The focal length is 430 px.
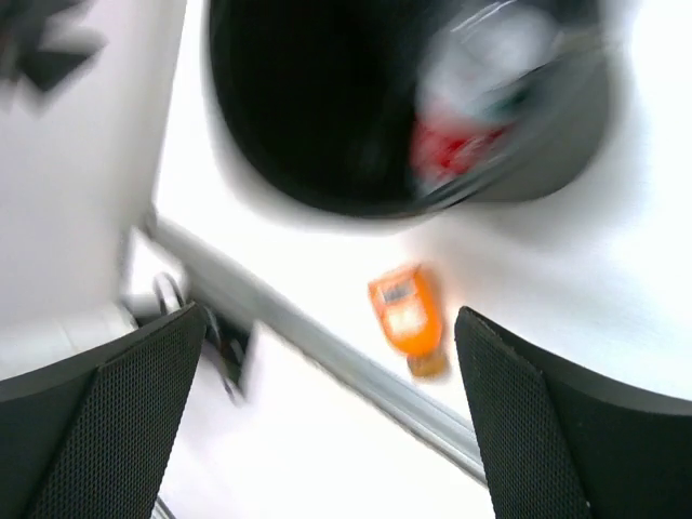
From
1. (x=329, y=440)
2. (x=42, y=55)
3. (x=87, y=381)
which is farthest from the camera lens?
(x=329, y=440)

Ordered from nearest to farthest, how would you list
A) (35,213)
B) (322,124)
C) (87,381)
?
(87,381)
(322,124)
(35,213)

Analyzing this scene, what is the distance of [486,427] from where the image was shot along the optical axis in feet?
0.380

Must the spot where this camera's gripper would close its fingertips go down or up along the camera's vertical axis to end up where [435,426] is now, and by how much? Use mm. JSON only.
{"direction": "down", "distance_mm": 166}

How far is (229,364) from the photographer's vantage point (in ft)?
2.229

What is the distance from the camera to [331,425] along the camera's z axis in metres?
0.567

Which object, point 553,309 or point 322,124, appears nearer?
point 322,124

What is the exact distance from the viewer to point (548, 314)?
403 mm

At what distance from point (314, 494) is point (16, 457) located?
599mm

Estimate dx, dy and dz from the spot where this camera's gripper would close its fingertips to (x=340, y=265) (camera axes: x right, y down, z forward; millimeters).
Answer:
(-2, -17, 403)

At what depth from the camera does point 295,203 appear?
229 mm

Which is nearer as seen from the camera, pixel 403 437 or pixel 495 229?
pixel 495 229

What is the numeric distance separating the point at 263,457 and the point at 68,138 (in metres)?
0.632

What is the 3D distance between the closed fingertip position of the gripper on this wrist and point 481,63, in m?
0.201

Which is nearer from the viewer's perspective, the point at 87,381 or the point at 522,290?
the point at 87,381

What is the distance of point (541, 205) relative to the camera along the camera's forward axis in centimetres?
40.2

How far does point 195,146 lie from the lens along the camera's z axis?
0.727 meters

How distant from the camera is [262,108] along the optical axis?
292mm

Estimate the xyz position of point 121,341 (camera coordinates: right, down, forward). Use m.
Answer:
(-0.059, 0.020, 0.110)

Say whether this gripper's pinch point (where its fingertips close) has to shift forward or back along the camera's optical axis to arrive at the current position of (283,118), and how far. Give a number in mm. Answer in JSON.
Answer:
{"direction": "forward", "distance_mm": 157}

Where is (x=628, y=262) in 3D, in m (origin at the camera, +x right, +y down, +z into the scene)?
(0.243, -0.003, 0.361)

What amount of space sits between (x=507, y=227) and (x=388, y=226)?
13.8 cm

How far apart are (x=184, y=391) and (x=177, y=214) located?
0.697 m

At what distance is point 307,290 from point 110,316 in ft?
0.887

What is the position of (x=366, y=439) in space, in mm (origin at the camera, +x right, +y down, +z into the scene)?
(25, 220, 535)

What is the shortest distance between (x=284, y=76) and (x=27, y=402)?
29.3 centimetres

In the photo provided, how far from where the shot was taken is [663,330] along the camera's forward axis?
0.349 metres
